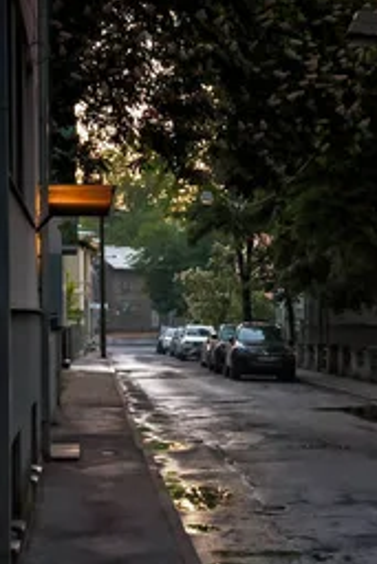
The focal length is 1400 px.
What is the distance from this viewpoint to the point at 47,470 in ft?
54.0

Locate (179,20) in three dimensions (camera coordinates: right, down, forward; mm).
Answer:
(-109, -3440, 18930)

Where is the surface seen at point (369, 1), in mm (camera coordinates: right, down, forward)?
(2422, -3740, 19025)

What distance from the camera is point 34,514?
12.5 meters

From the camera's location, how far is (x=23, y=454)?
39.3 ft

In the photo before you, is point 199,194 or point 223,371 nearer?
point 199,194

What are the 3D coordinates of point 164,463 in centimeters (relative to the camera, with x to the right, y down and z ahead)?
(-33, 242, 1854)

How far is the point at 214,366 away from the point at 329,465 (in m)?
35.0

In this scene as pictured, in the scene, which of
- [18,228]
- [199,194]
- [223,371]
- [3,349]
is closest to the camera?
[3,349]

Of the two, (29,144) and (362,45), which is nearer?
(29,144)

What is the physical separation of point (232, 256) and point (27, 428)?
54.2 metres

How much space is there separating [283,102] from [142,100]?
2180 millimetres

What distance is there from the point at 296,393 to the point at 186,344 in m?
34.9

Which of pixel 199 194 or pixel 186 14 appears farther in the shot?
pixel 199 194

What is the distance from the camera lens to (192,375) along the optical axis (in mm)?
50600

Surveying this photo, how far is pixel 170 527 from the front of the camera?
1189 cm

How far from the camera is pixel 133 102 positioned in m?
19.9

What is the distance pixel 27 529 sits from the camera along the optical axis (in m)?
11.3

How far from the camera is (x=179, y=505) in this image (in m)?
14.2

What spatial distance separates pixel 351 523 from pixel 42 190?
540 cm

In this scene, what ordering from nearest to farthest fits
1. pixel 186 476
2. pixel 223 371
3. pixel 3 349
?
pixel 3 349 < pixel 186 476 < pixel 223 371

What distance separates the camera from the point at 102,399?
31.6 meters

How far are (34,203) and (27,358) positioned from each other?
7.47ft
